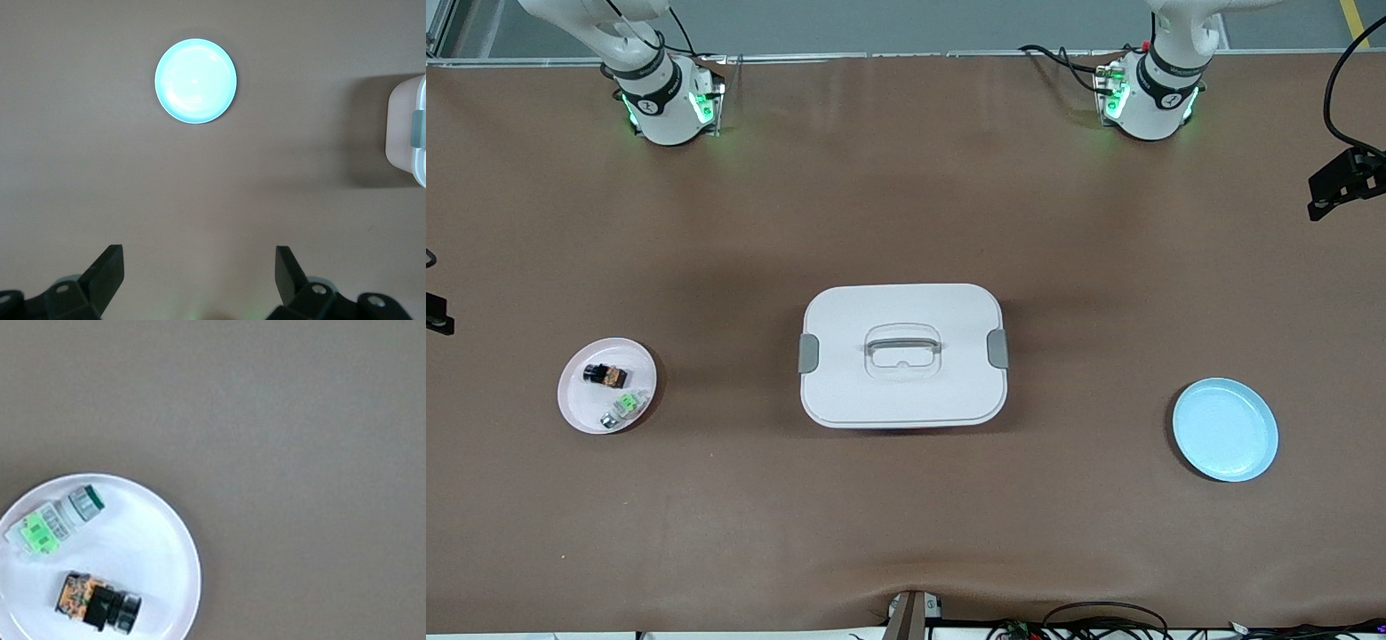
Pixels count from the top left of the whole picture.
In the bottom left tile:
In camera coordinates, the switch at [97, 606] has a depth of 50.8 cm.
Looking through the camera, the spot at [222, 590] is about 55.0 cm away.
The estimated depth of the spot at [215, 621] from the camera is 55.1 cm.
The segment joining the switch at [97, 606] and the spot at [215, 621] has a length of 10.9 cm.
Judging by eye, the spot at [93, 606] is 50.7 cm from the camera.
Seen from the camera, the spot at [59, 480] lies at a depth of 51.1 cm.
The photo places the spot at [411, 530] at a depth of 56.7 cm.
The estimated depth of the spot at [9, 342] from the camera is 51.9 cm.
